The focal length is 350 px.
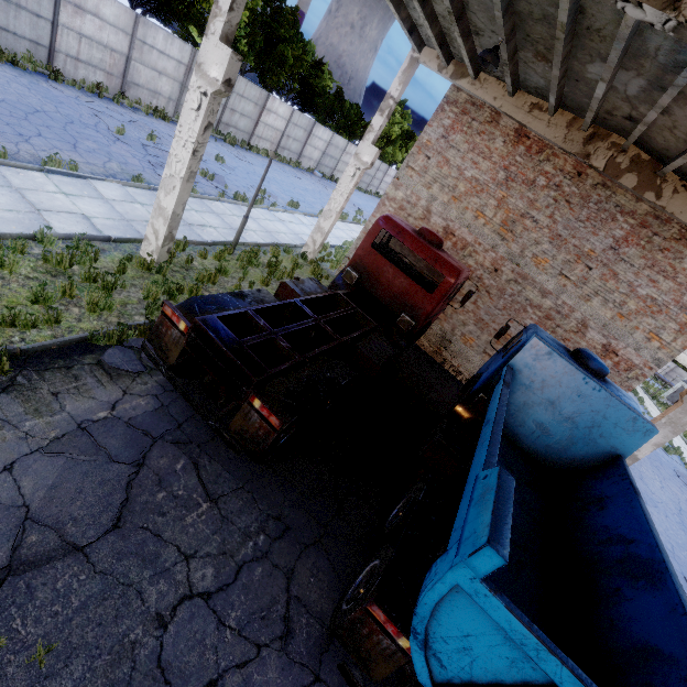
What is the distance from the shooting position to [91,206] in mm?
9126

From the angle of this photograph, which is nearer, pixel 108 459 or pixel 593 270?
pixel 108 459

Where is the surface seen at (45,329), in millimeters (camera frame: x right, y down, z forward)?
(-4870, -231, 5745)

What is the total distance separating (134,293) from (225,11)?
5523mm

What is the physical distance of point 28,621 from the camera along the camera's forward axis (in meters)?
3.29

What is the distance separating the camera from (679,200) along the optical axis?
911 centimetres

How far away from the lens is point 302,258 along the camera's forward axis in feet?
46.9

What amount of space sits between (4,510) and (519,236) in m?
13.4

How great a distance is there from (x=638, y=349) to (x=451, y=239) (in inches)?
263

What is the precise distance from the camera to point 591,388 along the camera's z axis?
708cm

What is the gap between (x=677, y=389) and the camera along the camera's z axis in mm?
43355

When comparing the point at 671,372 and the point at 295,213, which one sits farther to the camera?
the point at 671,372

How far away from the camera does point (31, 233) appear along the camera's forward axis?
7004 mm

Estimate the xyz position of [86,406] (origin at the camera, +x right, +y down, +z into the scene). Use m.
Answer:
(-3.77, 0.92, 5.16)

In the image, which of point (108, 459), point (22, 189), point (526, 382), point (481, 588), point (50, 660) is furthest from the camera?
point (22, 189)

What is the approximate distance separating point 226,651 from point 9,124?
14070 mm

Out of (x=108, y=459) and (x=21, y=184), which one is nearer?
(x=108, y=459)

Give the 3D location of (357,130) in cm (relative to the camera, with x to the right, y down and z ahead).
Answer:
(148, -2287, 3759)

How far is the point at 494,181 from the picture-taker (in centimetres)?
1156

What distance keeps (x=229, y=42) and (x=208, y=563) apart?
8.69 m

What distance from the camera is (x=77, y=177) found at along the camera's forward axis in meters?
9.80

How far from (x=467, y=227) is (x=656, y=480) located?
1626 cm

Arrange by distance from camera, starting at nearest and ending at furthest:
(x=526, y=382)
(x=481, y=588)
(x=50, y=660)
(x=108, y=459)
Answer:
(x=481, y=588)
(x=50, y=660)
(x=108, y=459)
(x=526, y=382)
